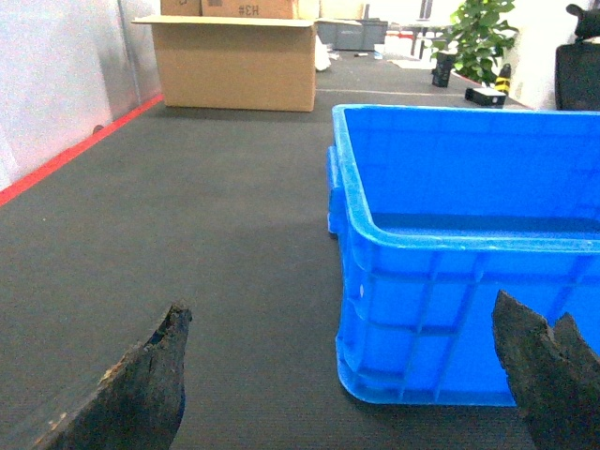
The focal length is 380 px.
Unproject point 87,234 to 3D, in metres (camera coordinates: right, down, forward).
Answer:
(-0.313, 0.003, 0.534)

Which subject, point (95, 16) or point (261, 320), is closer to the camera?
point (261, 320)

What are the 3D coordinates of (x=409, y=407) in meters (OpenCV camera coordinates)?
(0.084, 0.147, 0.317)

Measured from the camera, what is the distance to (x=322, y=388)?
33.0 centimetres

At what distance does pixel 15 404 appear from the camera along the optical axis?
0.310m

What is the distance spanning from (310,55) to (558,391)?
1112 millimetres

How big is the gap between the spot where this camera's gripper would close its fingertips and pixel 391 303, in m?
0.169

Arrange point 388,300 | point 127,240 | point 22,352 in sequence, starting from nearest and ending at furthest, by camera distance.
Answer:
point 388,300, point 22,352, point 127,240

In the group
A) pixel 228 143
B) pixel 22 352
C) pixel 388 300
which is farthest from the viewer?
pixel 228 143

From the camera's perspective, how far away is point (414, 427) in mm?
303

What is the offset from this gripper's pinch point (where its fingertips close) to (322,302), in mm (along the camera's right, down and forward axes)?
(7, 55, 323)

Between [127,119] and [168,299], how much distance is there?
2.700 feet

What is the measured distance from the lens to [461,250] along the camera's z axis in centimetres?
22.9

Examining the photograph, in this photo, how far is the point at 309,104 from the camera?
1.142 meters

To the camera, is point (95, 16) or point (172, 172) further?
point (95, 16)

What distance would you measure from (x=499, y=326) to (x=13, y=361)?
16.29 inches

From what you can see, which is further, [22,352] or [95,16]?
[95,16]

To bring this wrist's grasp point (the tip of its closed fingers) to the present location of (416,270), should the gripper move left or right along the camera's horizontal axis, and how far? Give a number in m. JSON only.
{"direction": "right", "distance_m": 0.060}

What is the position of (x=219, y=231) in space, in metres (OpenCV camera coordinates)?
(-0.129, -0.002, 0.551)

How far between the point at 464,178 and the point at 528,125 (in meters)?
0.103

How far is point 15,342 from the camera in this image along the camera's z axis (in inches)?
14.35

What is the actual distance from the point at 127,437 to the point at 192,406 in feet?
0.877

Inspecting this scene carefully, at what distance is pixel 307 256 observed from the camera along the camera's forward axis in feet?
1.636

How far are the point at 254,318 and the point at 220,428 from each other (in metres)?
0.122

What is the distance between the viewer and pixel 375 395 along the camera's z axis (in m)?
0.311

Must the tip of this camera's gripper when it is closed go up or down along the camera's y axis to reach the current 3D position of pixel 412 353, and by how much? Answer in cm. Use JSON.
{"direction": "down", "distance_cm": 6.8}

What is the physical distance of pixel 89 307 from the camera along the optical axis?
1.340 feet
